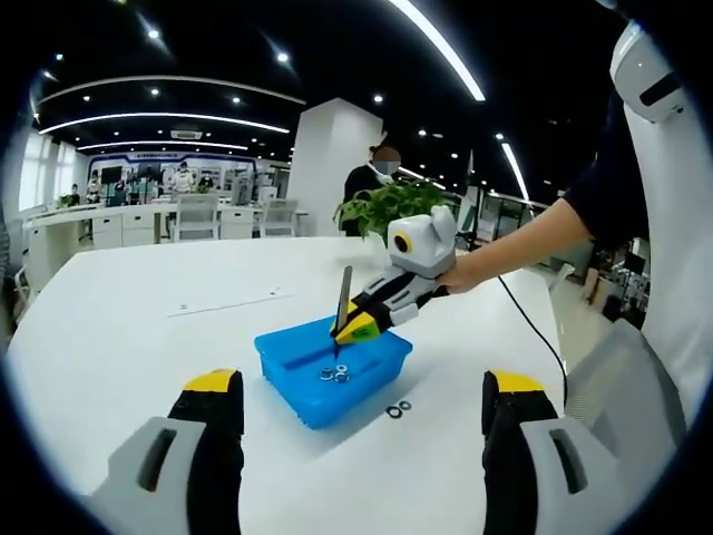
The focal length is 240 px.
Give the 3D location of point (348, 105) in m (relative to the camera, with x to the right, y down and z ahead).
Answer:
(-0.204, -2.496, 2.973)

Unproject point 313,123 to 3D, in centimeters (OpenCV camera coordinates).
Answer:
(-76.8, -233.2, 320.6)

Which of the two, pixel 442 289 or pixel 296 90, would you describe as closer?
pixel 442 289

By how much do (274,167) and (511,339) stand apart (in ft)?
20.528

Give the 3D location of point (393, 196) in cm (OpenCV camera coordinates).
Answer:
(10.5, -23.2, 73.2)

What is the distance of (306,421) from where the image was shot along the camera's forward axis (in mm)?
184

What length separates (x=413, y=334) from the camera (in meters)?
0.415

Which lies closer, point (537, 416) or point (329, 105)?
point (537, 416)

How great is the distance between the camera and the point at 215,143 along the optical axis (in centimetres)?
432.8

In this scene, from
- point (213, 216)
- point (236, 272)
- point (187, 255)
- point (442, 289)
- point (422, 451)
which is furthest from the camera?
point (213, 216)

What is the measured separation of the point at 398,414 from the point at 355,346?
0.136m

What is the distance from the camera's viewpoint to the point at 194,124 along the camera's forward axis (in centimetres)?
358.8

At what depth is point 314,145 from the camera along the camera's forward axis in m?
3.191

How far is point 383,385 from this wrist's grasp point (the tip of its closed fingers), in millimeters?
178

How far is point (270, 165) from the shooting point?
5.334 metres

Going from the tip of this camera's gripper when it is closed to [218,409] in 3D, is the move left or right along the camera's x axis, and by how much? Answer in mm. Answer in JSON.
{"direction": "left", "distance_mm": 58}

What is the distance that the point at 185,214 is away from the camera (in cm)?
176.1

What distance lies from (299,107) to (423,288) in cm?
458.9

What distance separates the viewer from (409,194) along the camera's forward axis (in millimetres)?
741

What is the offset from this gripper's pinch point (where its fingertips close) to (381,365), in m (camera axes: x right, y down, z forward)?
(0.018, 0.046, 0.123)

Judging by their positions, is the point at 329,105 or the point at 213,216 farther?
the point at 329,105

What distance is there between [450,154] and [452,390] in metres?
5.391

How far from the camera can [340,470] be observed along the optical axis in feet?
0.490

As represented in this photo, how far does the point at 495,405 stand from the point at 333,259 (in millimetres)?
812

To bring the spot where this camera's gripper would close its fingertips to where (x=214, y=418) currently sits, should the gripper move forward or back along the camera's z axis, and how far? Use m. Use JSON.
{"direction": "back", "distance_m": 0.056}

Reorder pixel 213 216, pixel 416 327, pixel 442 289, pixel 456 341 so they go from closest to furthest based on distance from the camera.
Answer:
pixel 442 289 → pixel 456 341 → pixel 416 327 → pixel 213 216

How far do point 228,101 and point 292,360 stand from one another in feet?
15.924
